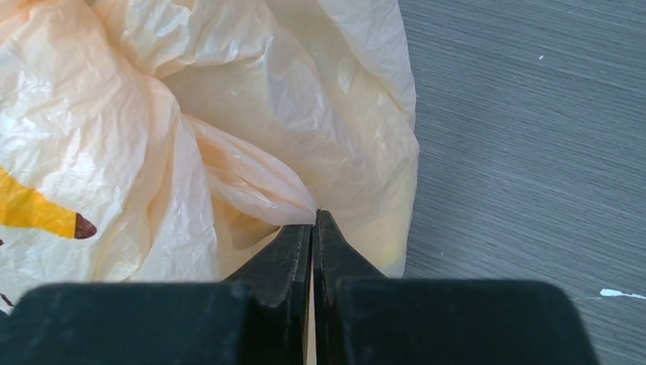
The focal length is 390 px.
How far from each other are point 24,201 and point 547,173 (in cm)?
28.0

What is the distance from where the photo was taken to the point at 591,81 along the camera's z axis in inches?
10.54

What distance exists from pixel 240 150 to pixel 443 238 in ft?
0.599

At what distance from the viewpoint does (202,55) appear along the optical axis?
0.116 metres

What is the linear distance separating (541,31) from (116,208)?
301 mm

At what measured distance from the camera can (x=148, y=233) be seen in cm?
10.7

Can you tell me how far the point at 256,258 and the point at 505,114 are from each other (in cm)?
23.6

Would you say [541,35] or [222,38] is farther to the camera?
[541,35]

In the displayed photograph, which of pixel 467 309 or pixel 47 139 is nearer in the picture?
pixel 467 309

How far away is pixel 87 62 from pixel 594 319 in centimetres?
29.7

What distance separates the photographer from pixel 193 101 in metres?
0.127

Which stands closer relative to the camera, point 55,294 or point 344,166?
point 55,294

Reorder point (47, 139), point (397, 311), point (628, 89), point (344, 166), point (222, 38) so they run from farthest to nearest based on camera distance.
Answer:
point (628, 89) → point (344, 166) → point (222, 38) → point (47, 139) → point (397, 311)

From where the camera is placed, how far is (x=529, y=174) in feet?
0.859

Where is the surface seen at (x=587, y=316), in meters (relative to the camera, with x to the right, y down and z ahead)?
(0.166, 0.084, 0.244)

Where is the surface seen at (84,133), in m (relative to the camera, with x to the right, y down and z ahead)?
(-0.060, -0.012, 0.095)

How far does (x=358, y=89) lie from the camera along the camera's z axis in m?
0.158

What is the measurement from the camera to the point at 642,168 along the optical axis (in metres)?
0.255

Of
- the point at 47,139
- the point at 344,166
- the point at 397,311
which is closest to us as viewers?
the point at 397,311

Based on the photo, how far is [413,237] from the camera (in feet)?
0.862

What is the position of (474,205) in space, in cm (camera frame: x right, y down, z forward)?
(10.2, 1.5, 26.2)

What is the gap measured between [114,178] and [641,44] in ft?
1.109

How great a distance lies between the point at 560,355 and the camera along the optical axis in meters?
0.031
